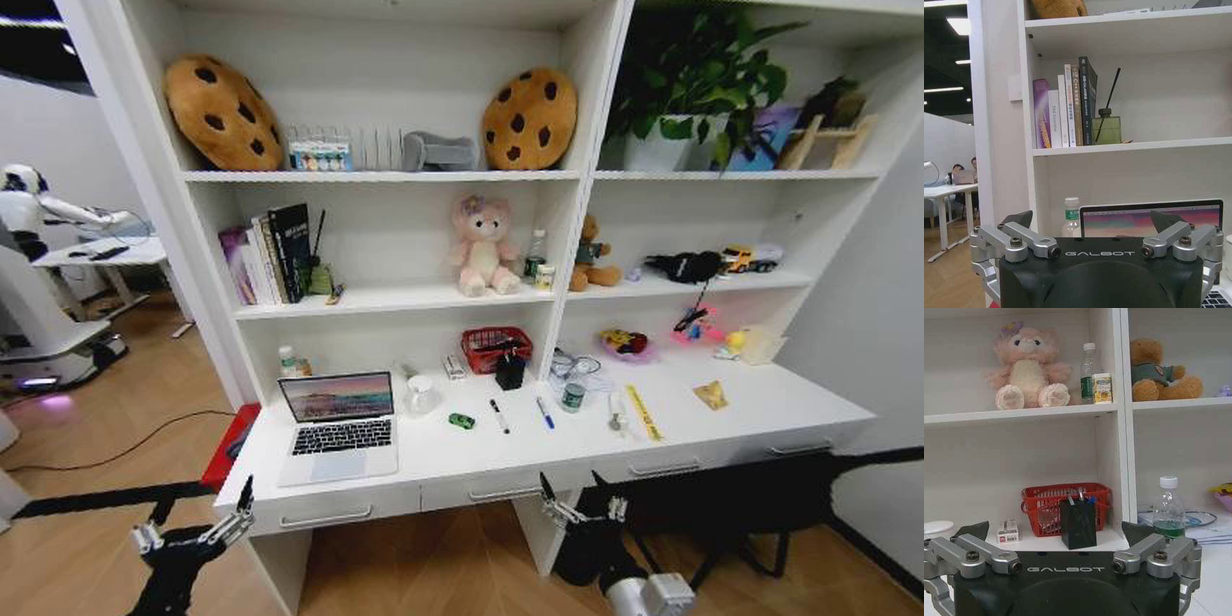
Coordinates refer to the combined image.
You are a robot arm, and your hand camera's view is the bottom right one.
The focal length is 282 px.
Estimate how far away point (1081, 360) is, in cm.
90.0
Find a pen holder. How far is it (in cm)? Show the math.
Position in the image: (1078, 522)
Endpoints: (1060, 519), (1096, 519)
Size in pixels = 1096 - 1060 = 36 px
Physical size ≈ 8.9 cm
Distance = focal length · physical size / size in pixels = 282 · 8.9 / 36 = 69.7 cm
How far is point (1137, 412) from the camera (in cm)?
78.8
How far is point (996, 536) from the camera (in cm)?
81.7
